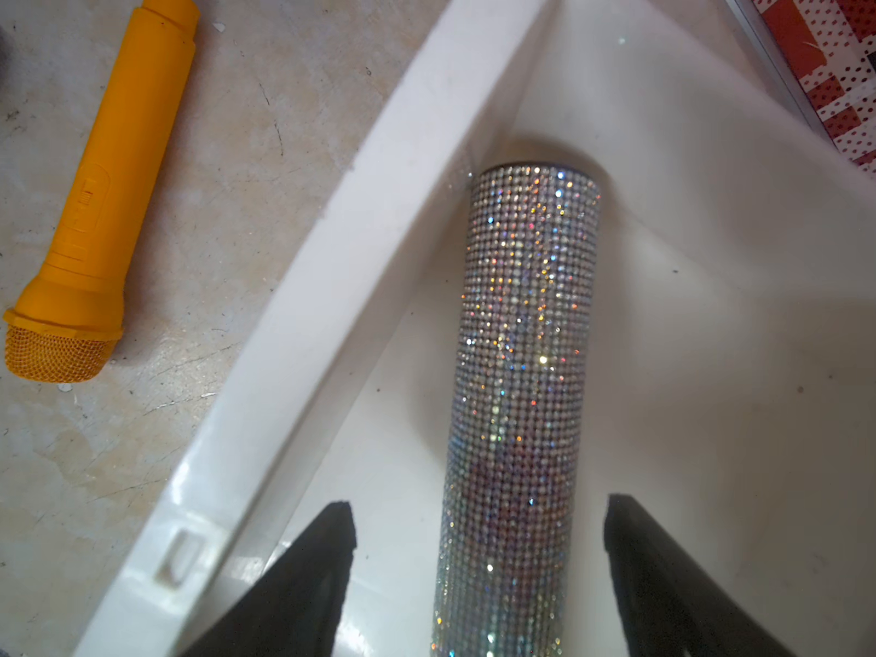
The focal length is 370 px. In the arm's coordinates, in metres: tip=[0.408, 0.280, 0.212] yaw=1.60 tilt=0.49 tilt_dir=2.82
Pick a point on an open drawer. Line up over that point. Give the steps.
Open drawer: pixel (344, 255)
Going straight down, the gripper lands at: (467, 508)
Error right in the image ~ -0.030 m
Error up in the image ~ 0.063 m
Image right, in the arm's axes = (cos(yaw), sin(yaw)) = (cos(1.60), sin(1.60)) = (-0.029, 1.000)
Image up, in the arm's axes = (-sin(yaw), cos(yaw)) = (-1.000, -0.029)
Move = error right * image right + error up * image up = -0.030 * (-0.029, 1.000) + 0.063 * (-1.000, -0.029) = (-0.062, -0.032) m
Goal = tip + move = (0.408, 0.280) + (-0.062, -0.032) = (0.346, 0.248) m
Length of the move = sqrt((-0.062)**2 + (-0.032)**2) = 0.070 m
Lined up already (within 0.02 m)? 0.070 >= 0.02, so no
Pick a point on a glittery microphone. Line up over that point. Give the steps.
Glittery microphone: pixel (520, 370)
Going straight down, the gripper lands at: (467, 508)
Error right in the image ~ 0.014 m
Error up in the image ~ 0.038 m
Image right, in the arm's axes = (cos(yaw), sin(yaw)) = (cos(1.60), sin(1.60)) = (-0.029, 1.000)
Image up, in the arm's axes = (-sin(yaw), cos(yaw)) = (-1.000, -0.029)
Move = error right * image right + error up * image up = 0.014 * (-0.029, 1.000) + 0.038 * (-1.000, -0.029) = (-0.038, 0.013) m
Goal = tip + move = (0.408, 0.280) + (-0.038, 0.013) = (0.370, 0.293) m
Length of the move = sqrt((-0.038)**2 + 0.013**2) = 0.040 m
Lined up already (within 0.02 m)? 0.040 >= 0.02, so no
